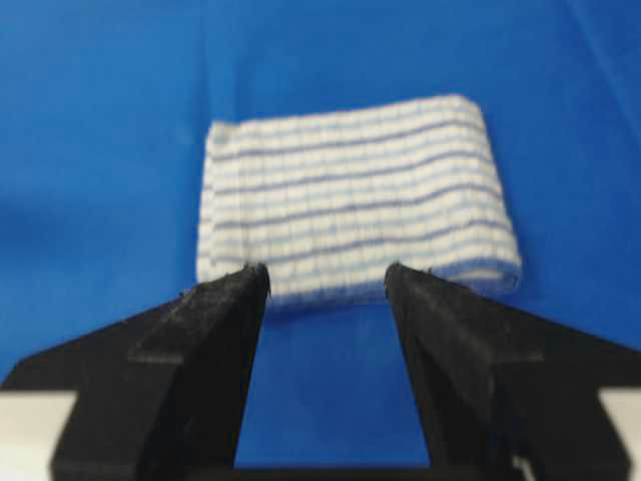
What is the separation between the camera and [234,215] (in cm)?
40.0

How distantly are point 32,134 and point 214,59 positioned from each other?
14.6 cm

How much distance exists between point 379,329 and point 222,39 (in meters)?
0.282

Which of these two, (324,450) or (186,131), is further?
(186,131)

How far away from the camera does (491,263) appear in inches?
13.96

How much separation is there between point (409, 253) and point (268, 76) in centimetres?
19.5

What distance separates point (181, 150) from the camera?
45.3 centimetres

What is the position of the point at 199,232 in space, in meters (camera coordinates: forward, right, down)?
(0.407, -0.072, -0.012)

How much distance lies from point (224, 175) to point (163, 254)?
6.3cm

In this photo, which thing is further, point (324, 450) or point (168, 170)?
point (168, 170)

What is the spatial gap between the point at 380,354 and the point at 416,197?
0.330 ft

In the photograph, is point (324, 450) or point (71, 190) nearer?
point (324, 450)

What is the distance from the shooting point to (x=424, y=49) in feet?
1.594

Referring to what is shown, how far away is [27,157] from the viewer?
0.461 m

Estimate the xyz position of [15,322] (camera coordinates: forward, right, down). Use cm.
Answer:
(38.5, -17.7, 4.2)

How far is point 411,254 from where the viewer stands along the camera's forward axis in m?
0.373

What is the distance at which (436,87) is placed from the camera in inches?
18.17

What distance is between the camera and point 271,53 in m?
0.502

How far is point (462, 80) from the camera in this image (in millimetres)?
463

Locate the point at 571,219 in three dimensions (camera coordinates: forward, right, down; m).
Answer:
(0.391, 0.153, -0.019)

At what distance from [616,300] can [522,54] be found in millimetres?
205
